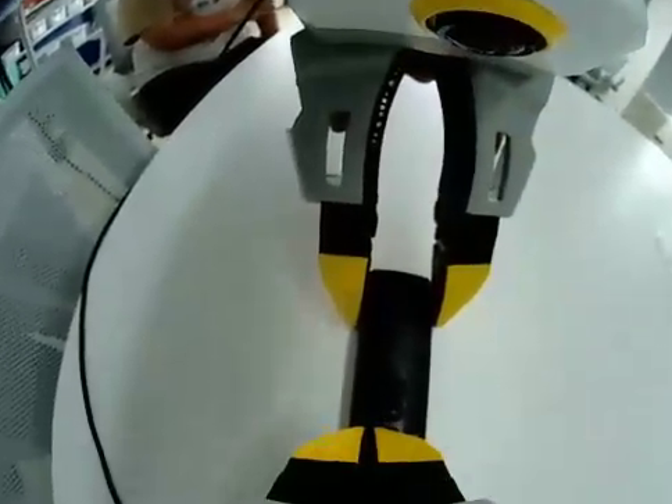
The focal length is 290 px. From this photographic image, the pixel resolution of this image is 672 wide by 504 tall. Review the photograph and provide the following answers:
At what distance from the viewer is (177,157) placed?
224mm

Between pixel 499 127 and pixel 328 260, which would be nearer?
pixel 499 127

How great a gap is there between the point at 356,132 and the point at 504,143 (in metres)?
0.055

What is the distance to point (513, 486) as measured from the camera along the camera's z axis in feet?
0.344

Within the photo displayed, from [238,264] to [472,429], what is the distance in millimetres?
167

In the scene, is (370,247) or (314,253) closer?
(370,247)

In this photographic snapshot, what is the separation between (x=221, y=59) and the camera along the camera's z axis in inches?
27.03

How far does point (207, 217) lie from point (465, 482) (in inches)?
9.09

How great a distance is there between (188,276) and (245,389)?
79mm

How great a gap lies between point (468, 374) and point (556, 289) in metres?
0.100

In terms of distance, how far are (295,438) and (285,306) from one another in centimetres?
7.2

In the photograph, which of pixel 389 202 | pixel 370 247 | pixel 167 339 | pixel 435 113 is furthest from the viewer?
pixel 435 113

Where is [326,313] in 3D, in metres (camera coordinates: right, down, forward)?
(-0.005, 0.033, 0.159)

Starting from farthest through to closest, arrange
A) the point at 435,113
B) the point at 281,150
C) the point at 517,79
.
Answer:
the point at 435,113 → the point at 281,150 → the point at 517,79

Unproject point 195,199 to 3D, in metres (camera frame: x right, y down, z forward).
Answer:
(-0.105, -0.041, 0.199)

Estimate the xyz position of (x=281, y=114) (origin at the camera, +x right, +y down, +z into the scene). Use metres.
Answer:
(-0.053, -0.129, 0.250)

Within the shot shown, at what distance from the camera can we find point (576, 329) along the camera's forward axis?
15.3 centimetres

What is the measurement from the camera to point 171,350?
0.146 m

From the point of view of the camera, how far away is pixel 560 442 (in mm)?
115

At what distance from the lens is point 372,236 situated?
0.378 feet

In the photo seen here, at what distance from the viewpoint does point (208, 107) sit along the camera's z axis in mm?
263

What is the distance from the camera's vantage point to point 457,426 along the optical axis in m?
0.127

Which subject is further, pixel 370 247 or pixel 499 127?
pixel 370 247
